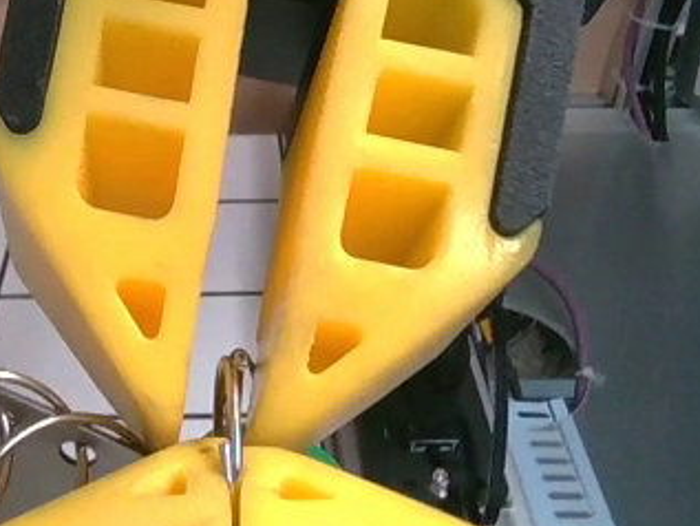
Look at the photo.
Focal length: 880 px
### Determine the distance from the spot at pixel (531, 319) to the spot at pixel (679, 303). Answer in centimeters.
Around 10.1cm.

### The spot at pixel (394, 352) is how far from the camera in centimeters?
9.5cm or so.

### Pick the nearer of the spot at pixel (215, 162) and the spot at pixel (603, 133).
The closer one is the spot at pixel (215, 162).

### How far off is the spot at pixel (557, 460) from the spot at pixel (603, 133) in centimeters?
It comes to 34.9cm.

### whether the spot at pixel (467, 513) is farther from the viewer than the spot at pixel (679, 303)
no

